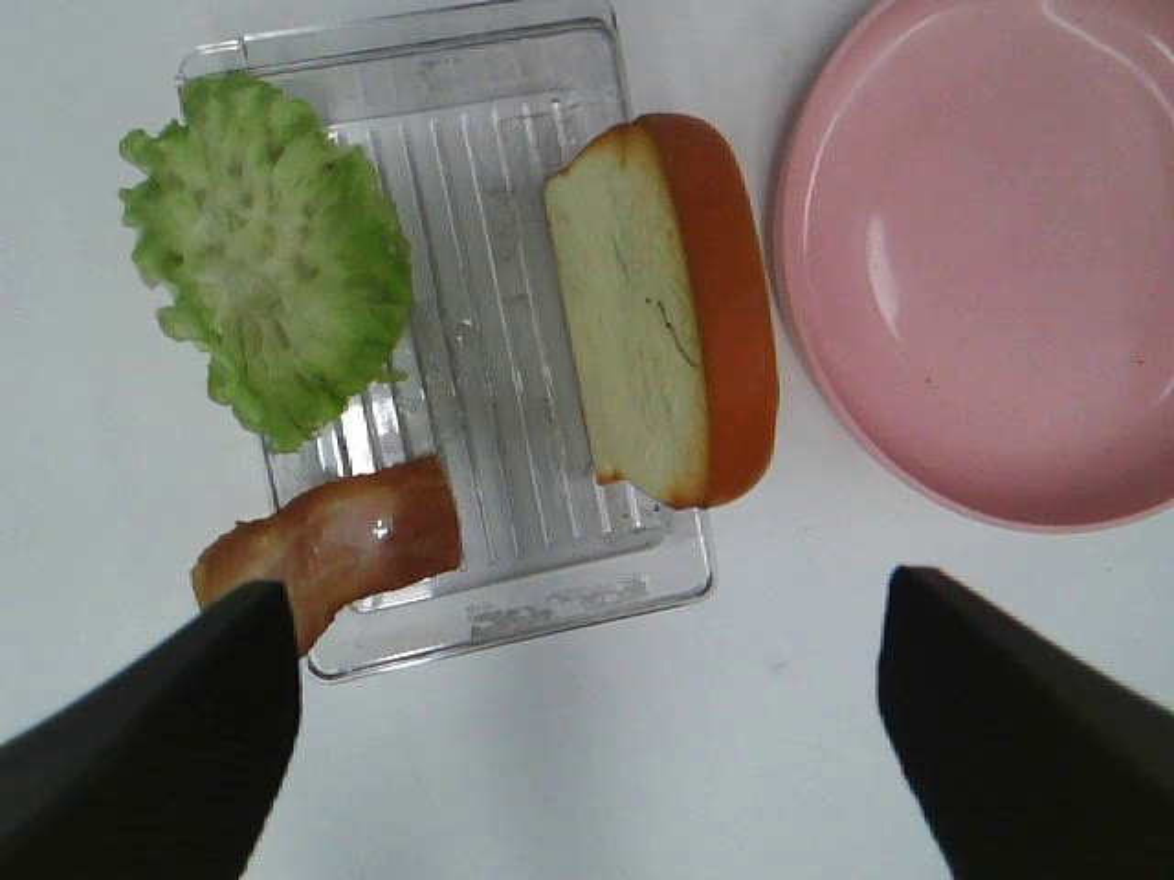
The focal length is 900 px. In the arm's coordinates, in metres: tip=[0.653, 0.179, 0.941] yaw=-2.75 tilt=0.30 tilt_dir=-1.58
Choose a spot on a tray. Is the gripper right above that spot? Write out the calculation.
Tray: pixel (466, 101)
Going straight down, the gripper lands at: (501, 438)
Error right in the picture ~ -0.012 m
Error up in the picture ~ 0.120 m
Picture right, in the arm's axes = (cos(yaw), sin(yaw)) = (cos(-2.75), sin(-2.75)) = (-0.924, -0.382)
Picture up, in the arm's axes = (-sin(yaw), cos(yaw)) = (0.382, -0.924)
Move = error right * picture right + error up * picture up = -0.012 * (-0.924, -0.382) + 0.120 * (0.382, -0.924) = (0.057, -0.106) m
Target = tip + move = (0.653, 0.179) + (0.057, -0.106) = (0.710, 0.073) m
Length of the move = sqrt(0.057**2 + (-0.106)**2) = 0.120 m
Lined up (within 0.02 m)? 0.120 >= 0.02, so no
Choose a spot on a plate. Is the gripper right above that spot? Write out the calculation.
Plate: pixel (976, 200)
Going straight down, the gripper lands at: (501, 438)
Error right in the picture ~ 0.178 m
Error up in the picture ~ 0.090 m
Picture right, in the arm's axes = (cos(yaw), sin(yaw)) = (cos(-2.75), sin(-2.75)) = (-0.924, -0.382)
Picture up, in the arm's axes = (-sin(yaw), cos(yaw)) = (0.382, -0.924)
Move = error right * picture right + error up * picture up = 0.178 * (-0.924, -0.382) + 0.090 * (0.382, -0.924) = (-0.130, -0.151) m
Target = tip + move = (0.653, 0.179) + (-0.130, -0.151) = (0.523, 0.028) m
Length of the move = sqrt((-0.130)**2 + (-0.151)**2) = 0.199 m
Lined up (within 0.02 m)? 0.199 >= 0.02, so no
